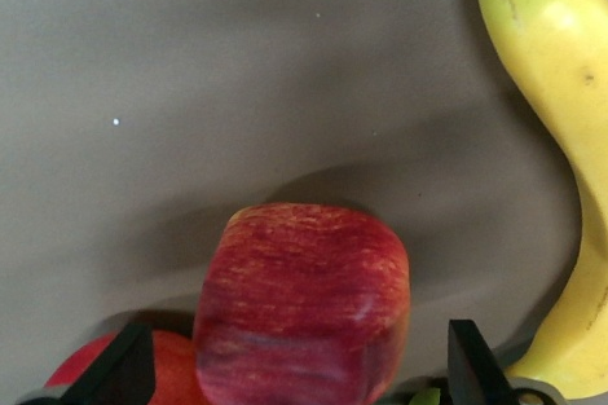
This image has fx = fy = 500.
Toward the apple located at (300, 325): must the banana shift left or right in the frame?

left

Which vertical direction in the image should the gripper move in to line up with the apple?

up

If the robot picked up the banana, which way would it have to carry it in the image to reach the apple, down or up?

down

